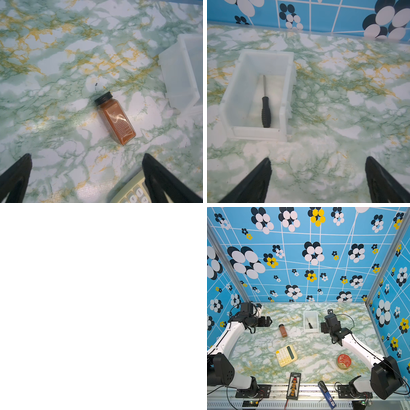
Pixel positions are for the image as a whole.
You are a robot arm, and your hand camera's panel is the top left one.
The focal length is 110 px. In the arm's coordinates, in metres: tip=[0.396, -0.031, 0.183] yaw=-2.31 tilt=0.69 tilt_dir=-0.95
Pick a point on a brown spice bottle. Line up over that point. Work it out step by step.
Brown spice bottle: pixel (117, 119)
Spot straight below the gripper: (71, 134)
Error right in the image ≈ 0.091 m
Error up in the image ≈ 0.031 m
Image right, in the arm's axes = (cos(yaw), sin(yaw)) = (cos(-2.31), sin(-2.31)) = (-0.674, -0.739)
Image up, in the arm's axes = (-sin(yaw), cos(yaw)) = (0.739, -0.674)
Move = error right × image right + error up × image up = 0.091 × (-0.674, -0.739) + 0.031 × (0.739, -0.674) = (-0.038, -0.088) m
Target = tip + move = (0.396, -0.031) + (-0.038, -0.088) = (0.358, -0.119) m
Distance to move = √((-0.038)² + (-0.088)²) = 0.096 m
Already lined up (within 0.02 m)? 0.096 ≥ 0.02, so no
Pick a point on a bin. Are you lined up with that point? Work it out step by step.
Bin: pixel (177, 79)
Spot straight below the gripper: (71, 134)
Error right in the image ≈ 0.251 m
Error up in the image ≈ 0.121 m
Image right, in the arm's axes = (cos(yaw), sin(yaw)) = (cos(-2.31), sin(-2.31)) = (-0.674, -0.739)
Image up, in the arm's axes = (-sin(yaw), cos(yaw)) = (0.739, -0.674)
Move = error right × image right + error up × image up = 0.251 × (-0.674, -0.739) + 0.121 × (0.739, -0.674) = (-0.080, -0.267) m
Target = tip + move = (0.396, -0.031) + (-0.080, -0.267) = (0.316, -0.298) m
Distance to move = √((-0.080)² + (-0.267)²) = 0.279 m
Lined up (within 0.02 m)? 0.279 ≥ 0.02, so no
